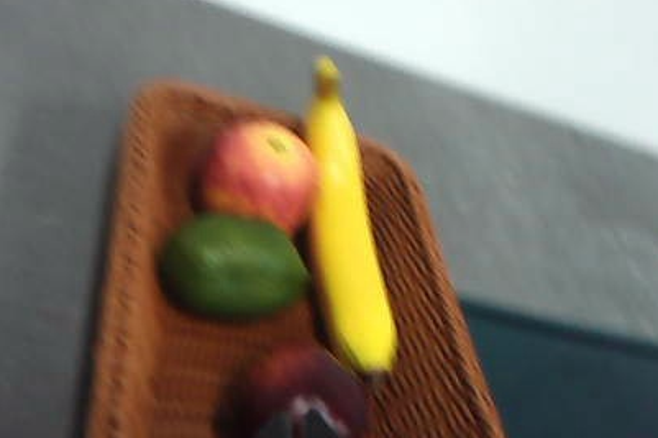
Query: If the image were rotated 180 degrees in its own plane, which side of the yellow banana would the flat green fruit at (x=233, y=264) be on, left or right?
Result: Right
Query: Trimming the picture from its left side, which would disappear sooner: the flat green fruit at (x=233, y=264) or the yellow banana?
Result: The flat green fruit
